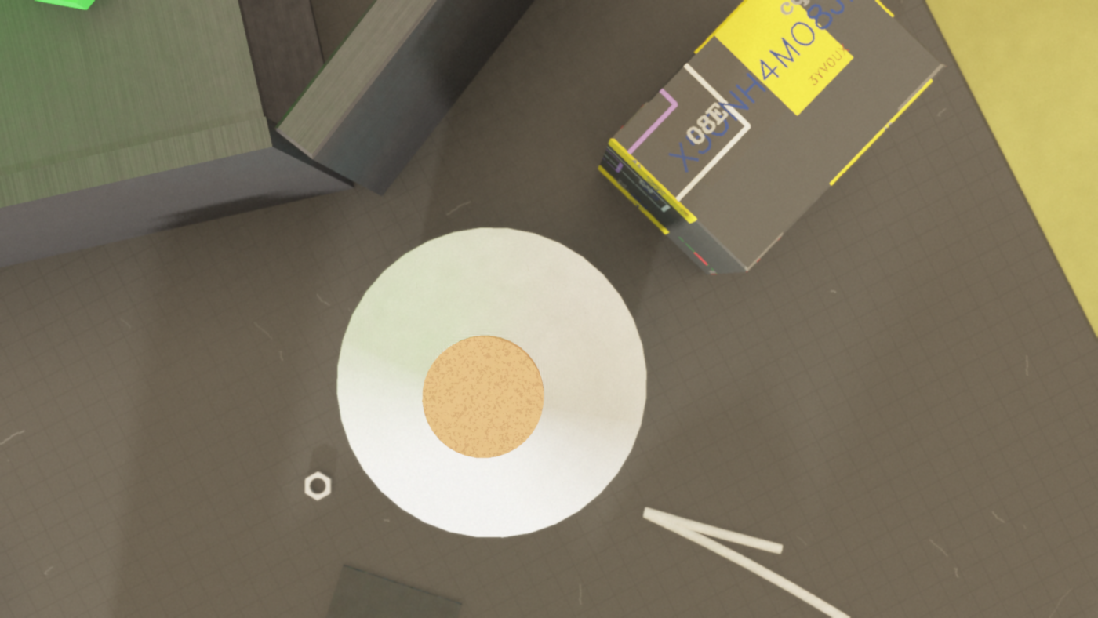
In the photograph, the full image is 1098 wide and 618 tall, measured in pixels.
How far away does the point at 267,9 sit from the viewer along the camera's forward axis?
80.2cm

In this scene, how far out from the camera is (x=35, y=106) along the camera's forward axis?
1.874 ft

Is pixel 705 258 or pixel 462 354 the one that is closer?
pixel 462 354

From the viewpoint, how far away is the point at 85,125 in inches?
22.49

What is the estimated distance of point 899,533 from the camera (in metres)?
0.813

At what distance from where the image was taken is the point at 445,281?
0.556 metres

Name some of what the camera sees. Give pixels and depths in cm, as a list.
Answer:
- bottle [492,382]: 50.2 cm
- box [765,122]: 64.5 cm

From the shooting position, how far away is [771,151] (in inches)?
25.40

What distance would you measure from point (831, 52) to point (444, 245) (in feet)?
0.499

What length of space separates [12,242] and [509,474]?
247 millimetres

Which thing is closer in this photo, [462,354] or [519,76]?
[462,354]

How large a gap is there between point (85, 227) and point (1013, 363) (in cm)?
36.5

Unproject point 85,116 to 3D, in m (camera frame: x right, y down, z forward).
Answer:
(-0.130, -0.054, 0.571)

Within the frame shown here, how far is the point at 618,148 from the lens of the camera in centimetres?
65.2

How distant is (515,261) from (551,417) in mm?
53

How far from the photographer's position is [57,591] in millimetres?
814

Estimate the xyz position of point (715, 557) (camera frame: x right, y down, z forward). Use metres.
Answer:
(0.066, 0.099, 0.814)

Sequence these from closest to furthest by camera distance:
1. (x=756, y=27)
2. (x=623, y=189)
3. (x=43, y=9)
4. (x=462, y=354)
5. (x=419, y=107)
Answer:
(x=462, y=354)
(x=43, y=9)
(x=756, y=27)
(x=419, y=107)
(x=623, y=189)
